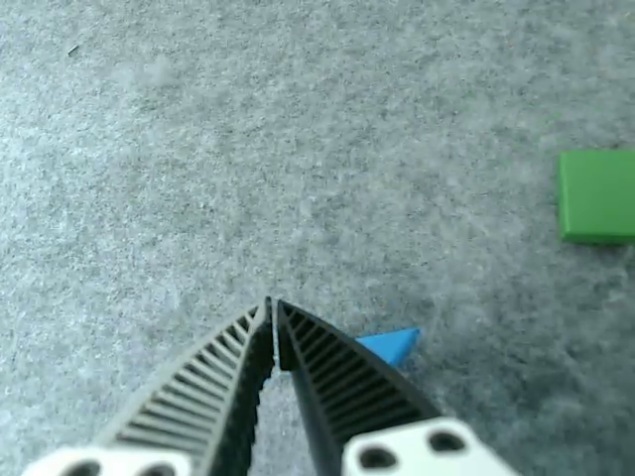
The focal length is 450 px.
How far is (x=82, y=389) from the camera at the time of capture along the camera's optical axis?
0.642 ft

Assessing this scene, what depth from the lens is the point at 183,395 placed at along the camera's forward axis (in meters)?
0.089

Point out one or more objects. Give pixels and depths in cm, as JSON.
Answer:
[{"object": "small triangle", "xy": [388, 345], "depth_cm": 16.3}]

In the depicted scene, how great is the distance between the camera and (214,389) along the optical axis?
0.296 ft

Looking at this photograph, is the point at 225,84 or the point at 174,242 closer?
the point at 174,242

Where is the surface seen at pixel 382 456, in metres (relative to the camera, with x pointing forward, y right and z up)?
(0.072, 0.010, -0.035)

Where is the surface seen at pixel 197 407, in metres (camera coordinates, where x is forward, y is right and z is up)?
(0.086, -0.023, -0.032)

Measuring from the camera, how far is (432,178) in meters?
0.192

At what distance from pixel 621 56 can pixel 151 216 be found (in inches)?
8.81

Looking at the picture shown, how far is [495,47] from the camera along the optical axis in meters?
0.207

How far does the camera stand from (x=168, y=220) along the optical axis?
0.218m

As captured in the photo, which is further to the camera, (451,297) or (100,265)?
(100,265)

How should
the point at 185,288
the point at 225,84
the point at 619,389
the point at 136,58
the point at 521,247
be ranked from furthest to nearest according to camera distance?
1. the point at 136,58
2. the point at 225,84
3. the point at 185,288
4. the point at 521,247
5. the point at 619,389

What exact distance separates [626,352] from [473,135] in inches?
3.96

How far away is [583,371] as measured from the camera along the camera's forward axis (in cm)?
15.3

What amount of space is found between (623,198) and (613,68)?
66 mm

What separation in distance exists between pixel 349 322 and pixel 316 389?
88 millimetres

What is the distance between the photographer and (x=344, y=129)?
0.212 m
